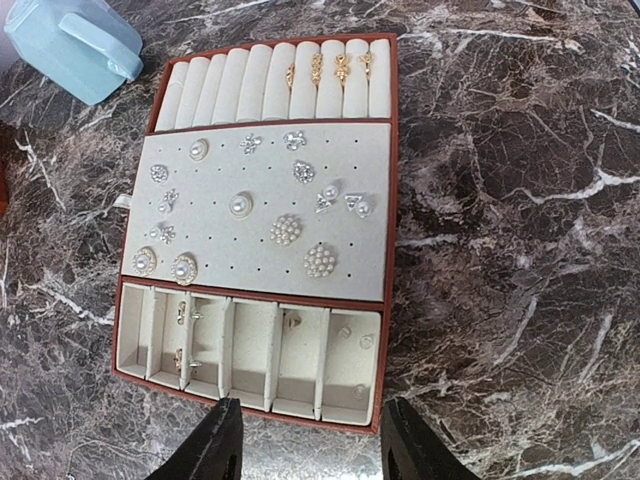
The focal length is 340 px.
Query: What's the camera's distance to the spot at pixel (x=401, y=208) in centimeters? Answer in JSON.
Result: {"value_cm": 18}
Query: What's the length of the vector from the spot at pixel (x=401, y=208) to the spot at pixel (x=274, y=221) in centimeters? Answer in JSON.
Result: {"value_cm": 7}
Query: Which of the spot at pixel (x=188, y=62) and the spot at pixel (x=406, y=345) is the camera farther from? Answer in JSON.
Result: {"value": "spot at pixel (x=188, y=62)"}
